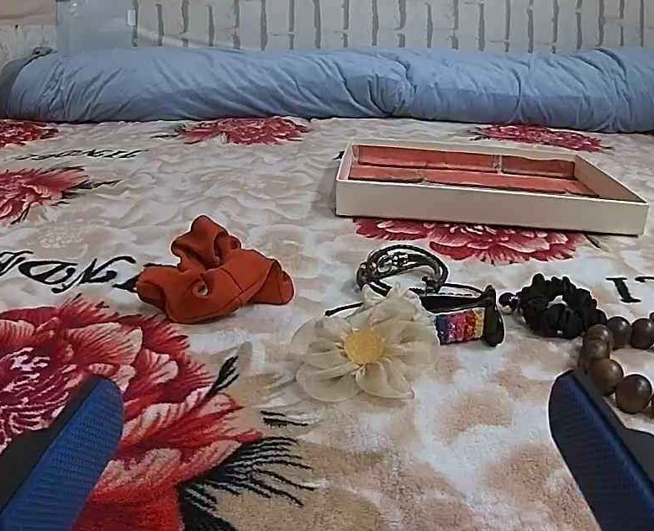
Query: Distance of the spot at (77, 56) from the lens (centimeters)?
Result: around 112.5 cm
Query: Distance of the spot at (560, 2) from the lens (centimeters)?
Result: around 132.9 cm
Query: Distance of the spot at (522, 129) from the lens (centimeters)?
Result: around 101.7 cm
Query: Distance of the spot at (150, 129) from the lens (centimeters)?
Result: around 99.3 cm
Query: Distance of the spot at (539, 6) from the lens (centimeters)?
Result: around 134.0 cm
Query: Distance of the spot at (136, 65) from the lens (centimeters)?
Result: around 108.0 cm
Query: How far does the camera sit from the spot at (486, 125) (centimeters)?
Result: around 105.5 cm
